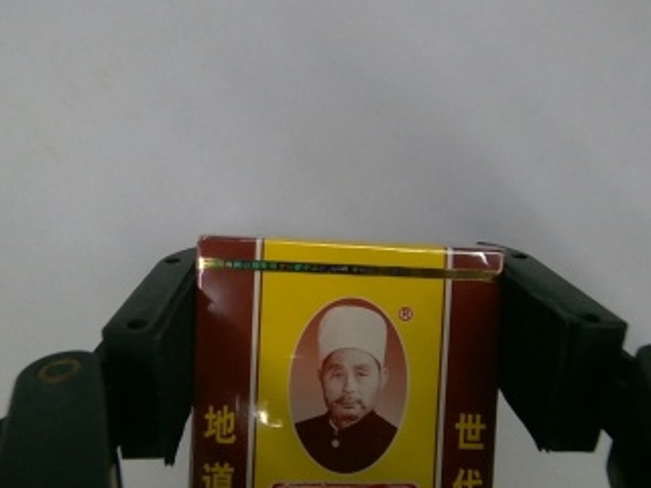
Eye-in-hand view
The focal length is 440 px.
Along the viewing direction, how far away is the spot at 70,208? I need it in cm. 12.4 centimeters
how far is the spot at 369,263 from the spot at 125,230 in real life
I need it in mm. 78 millimeters
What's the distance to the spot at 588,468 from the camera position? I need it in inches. 4.3 inches
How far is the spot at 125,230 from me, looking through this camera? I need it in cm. 12.5 centimeters
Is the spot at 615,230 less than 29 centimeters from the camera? Yes
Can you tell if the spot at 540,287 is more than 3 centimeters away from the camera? Yes
